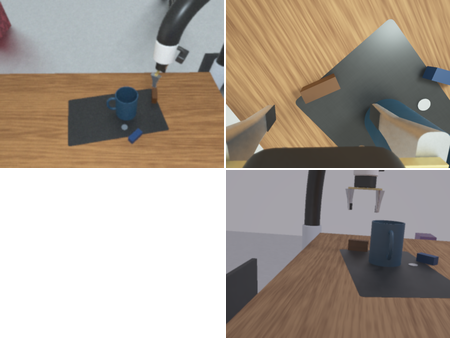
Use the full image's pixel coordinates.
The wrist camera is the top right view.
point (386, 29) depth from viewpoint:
0.244 metres
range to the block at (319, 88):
0.221 metres
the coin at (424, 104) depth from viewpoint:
0.284 metres
